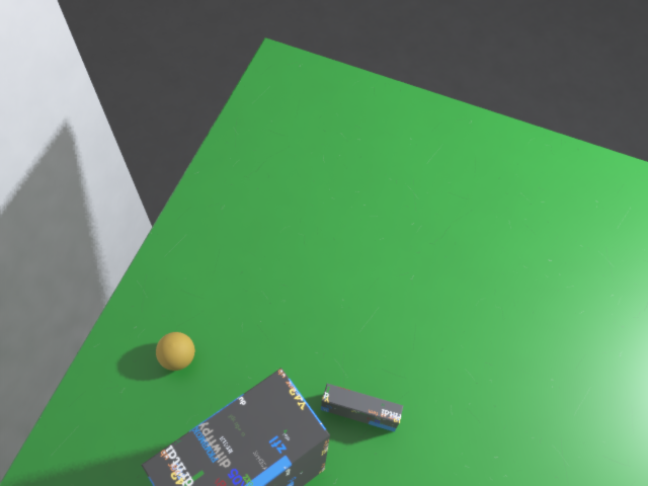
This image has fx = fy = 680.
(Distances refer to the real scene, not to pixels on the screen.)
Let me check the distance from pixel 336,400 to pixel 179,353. 0.126 metres
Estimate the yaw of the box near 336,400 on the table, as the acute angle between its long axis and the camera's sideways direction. 16 degrees
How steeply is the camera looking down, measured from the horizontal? 63 degrees
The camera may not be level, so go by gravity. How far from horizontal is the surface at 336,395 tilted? 0 degrees
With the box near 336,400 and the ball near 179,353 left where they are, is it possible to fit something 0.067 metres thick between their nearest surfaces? yes
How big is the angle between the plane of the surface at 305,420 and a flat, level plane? 0 degrees
